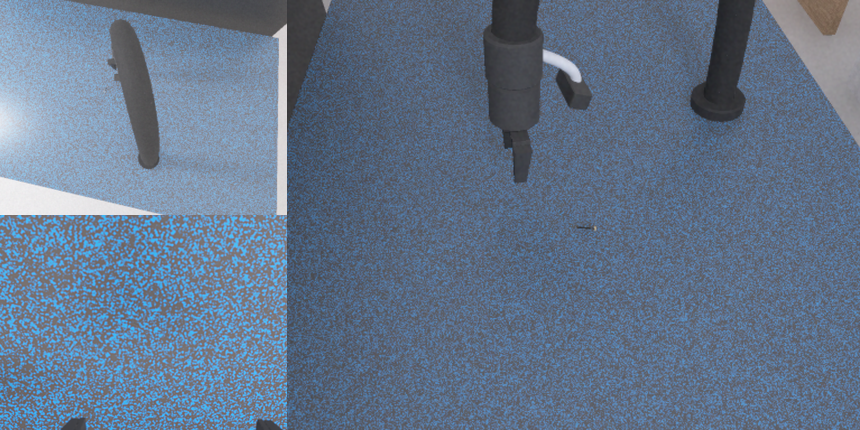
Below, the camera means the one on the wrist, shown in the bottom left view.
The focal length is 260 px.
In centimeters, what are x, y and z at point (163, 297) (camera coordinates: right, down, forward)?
(1.2, -1.5, 15.2)

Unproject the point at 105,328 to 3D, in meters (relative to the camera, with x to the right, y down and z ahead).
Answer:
(-0.022, 0.004, 0.157)

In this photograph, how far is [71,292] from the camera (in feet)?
0.49

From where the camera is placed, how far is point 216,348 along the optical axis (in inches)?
6.45

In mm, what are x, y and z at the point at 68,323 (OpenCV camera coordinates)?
(-43, 0, 155)

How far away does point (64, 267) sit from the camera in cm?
14.4

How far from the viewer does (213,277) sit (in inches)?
5.86

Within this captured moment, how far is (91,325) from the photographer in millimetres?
156

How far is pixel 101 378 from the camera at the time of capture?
0.17 metres

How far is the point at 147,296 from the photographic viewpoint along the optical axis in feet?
0.50

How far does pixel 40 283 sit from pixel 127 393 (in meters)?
0.09

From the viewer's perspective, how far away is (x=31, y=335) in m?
0.16

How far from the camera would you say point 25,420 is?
17.6cm
